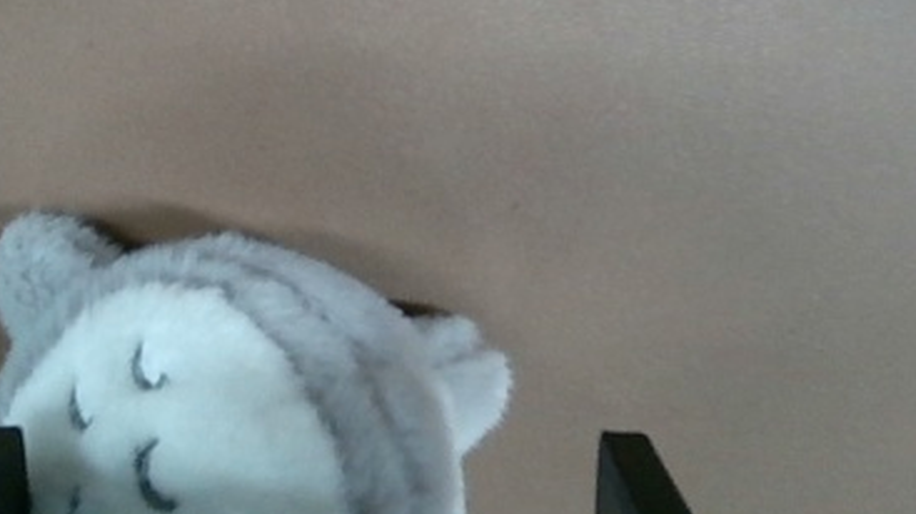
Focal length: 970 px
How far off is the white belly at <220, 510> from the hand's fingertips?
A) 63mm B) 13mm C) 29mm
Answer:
C)
